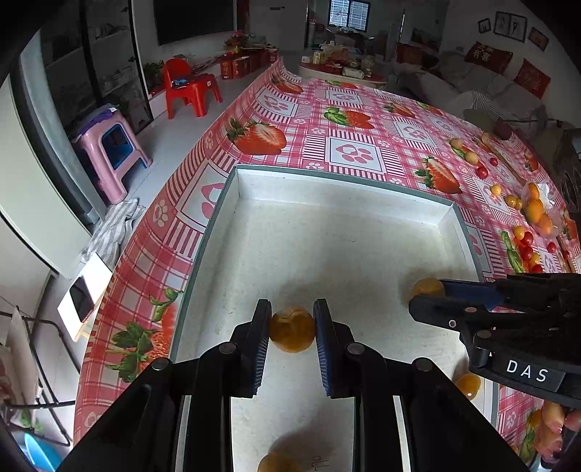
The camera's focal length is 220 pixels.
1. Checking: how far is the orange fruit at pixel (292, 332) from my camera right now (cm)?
10.4
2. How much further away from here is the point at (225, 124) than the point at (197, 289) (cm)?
8.8
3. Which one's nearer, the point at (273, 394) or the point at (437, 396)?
point at (437, 396)
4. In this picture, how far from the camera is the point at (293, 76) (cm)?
44.5
